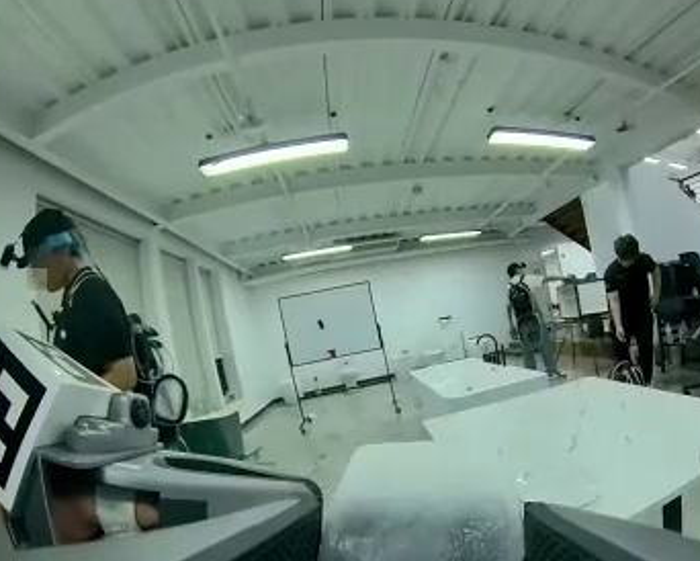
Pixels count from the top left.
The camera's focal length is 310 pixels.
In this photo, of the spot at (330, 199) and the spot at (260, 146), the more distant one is the spot at (330, 199).
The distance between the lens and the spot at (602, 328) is 3.83 metres.
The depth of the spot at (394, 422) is 3.36 metres.
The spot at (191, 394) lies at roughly 4.00 metres from the camera.
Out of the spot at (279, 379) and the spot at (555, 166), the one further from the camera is the spot at (279, 379).
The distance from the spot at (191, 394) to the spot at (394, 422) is 2.78 metres.
